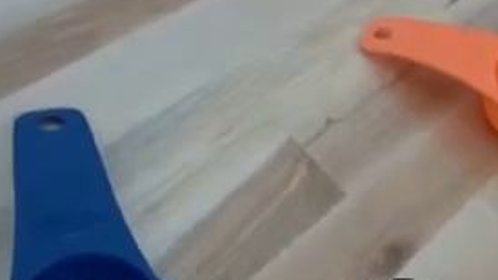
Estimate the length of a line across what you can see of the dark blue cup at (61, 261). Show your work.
True span ≈ 4.9 cm
Endpoints: (10, 259), (150, 265)
Span in pixels = √((150 − 10)² + (265 − 259)²) = 140 px
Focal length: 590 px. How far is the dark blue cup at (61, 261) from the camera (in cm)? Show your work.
Distance from the camera = focal length × true span / span in pixels = 590 × 4.9 / 140 = 20.6 cm
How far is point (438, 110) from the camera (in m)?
0.330
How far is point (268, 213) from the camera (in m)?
0.272
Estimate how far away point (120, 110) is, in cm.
27.2
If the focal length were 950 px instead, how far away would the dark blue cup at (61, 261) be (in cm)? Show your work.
Distance from the camera = focal length × true span / span in pixels = 950 × 4.9 / 140 = 33.2 cm
